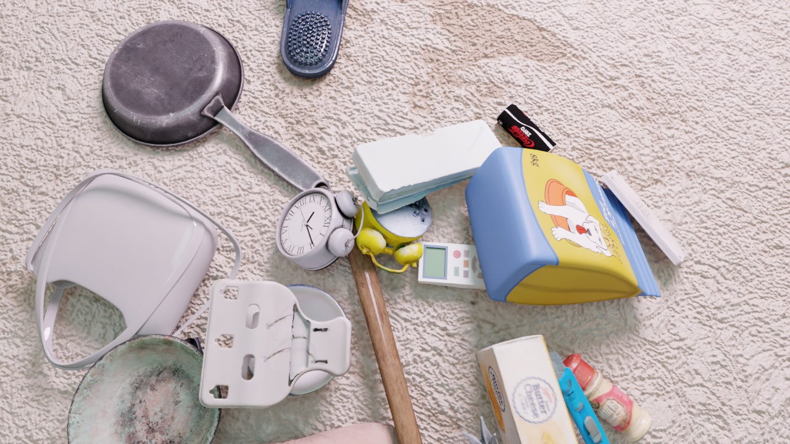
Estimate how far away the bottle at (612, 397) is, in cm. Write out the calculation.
Endpoints: (563, 361), (647, 433)
Real span ≈ 12.4 cm
Span in pixels = √((647 − 563)² + (433 − 361)²) = 111 px
Focal length ≈ 570 px
Depth = focal length × real span / span in pixels = 570 × 12.4 / 111 = 63.7 cm
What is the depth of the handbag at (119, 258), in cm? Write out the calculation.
Endpoints: (47, 359), (207, 213)
Real span ≈ 24.2 cm
Span in pixels = √((207 − 47)² + (359 − 213)²) = 217 px
Depth = focal length × real span / span in pixels = 570 × 24.2 / 217 = 63.6 cm
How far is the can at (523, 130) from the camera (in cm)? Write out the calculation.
Endpoints: (504, 109), (548, 152)
Real span ≈ 7.9 cm
Span in pixels = √((548 − 504)² + (152 − 109)²) = 62 px
Depth = focal length × real span / span in pixels = 570 × 7.9 / 62 = 72.6 cm
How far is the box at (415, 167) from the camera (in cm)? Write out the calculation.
Endpoints: (355, 186), (494, 133)
Real span ≈ 17.4 cm
Span in pixels = √((494 − 355)² + (186 − 133)²) = 149 px
Depth = focal length × real span / span in pixels = 570 × 17.4 / 149 = 66.6 cm
